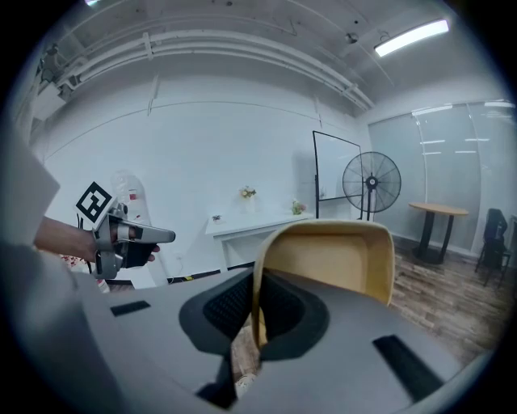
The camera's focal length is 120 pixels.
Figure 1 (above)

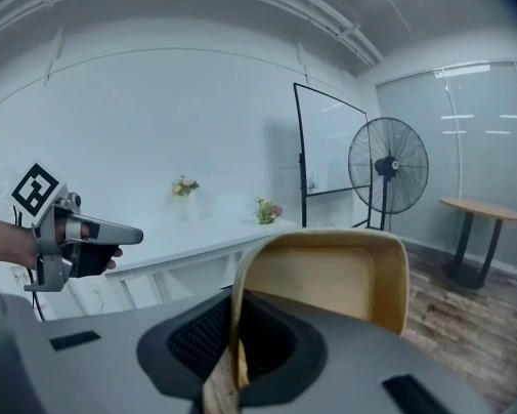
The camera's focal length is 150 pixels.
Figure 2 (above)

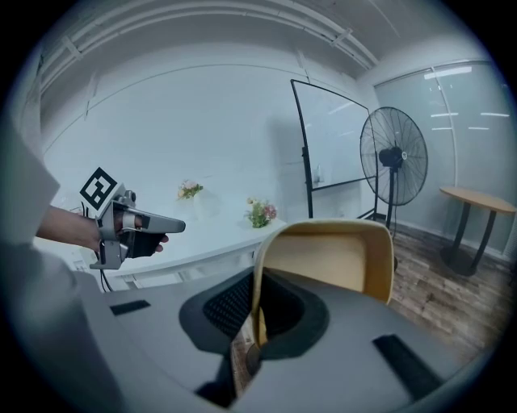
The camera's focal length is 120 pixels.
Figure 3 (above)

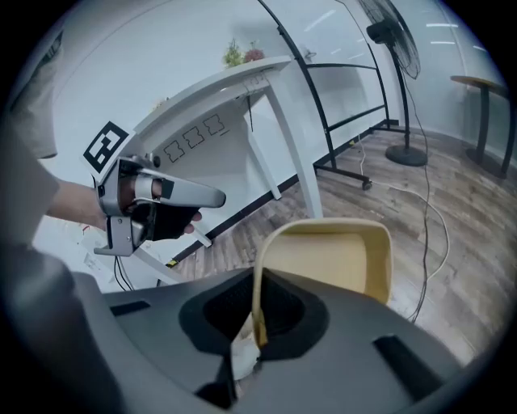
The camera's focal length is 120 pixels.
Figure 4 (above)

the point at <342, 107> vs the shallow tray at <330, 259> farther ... point at <342, 107>
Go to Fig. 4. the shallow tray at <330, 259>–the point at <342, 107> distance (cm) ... 160
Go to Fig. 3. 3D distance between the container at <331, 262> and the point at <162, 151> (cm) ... 117
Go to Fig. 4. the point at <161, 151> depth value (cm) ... 40
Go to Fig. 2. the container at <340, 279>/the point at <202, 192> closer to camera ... container at <340, 279>
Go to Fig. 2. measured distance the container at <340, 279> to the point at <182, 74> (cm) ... 149
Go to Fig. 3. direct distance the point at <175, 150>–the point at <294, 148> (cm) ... 105
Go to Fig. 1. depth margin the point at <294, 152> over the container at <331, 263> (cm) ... 148
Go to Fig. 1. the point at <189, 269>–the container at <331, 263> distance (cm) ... 166
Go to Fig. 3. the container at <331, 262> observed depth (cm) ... 14
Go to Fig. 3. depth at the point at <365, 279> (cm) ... 13
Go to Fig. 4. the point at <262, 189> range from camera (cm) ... 104
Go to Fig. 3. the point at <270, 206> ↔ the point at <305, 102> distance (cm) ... 88
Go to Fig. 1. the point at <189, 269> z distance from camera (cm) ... 129
